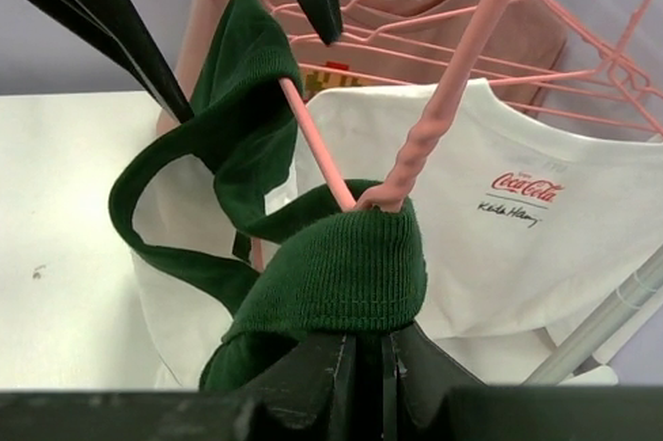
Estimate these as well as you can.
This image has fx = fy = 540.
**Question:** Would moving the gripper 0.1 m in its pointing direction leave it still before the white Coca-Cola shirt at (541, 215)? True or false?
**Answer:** True.

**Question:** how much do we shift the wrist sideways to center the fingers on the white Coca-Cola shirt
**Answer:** Roughly 0.16 m to the right.

